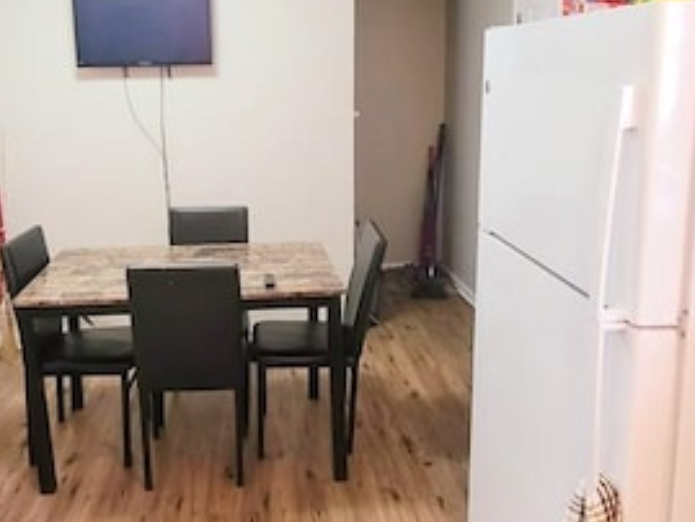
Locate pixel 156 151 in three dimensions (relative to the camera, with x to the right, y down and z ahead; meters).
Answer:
(-1.10, -0.64, 3.57)

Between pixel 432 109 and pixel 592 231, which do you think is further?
pixel 432 109

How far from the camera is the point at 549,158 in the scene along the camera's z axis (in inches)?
59.4

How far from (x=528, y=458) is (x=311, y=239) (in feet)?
7.56

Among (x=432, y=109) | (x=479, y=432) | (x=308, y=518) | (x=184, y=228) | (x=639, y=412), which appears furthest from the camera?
(x=432, y=109)

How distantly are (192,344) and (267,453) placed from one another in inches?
27.8

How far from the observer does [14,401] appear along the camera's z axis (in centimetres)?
316

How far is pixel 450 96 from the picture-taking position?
4.85 meters

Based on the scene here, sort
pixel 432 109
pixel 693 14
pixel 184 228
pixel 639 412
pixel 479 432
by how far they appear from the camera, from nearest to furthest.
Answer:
1. pixel 693 14
2. pixel 639 412
3. pixel 479 432
4. pixel 184 228
5. pixel 432 109

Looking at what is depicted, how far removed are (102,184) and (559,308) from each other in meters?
2.83

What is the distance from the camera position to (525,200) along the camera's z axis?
1.66 meters

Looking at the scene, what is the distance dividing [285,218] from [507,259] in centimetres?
217

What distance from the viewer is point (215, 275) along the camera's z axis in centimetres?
224

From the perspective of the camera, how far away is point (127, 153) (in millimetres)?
3546

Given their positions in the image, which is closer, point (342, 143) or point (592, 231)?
point (592, 231)

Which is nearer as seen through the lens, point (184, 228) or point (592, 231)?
point (592, 231)

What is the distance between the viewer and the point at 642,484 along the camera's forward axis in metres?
1.33

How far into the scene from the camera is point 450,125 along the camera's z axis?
4862mm

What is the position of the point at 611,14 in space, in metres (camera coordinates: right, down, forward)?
(0.48, -0.47, 1.21)

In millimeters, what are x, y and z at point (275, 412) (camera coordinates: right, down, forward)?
(-363, 669, 3184)

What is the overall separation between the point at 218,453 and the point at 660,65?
7.50 feet

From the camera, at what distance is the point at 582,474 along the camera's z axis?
1.47 m

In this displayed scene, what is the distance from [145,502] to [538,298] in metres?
1.68
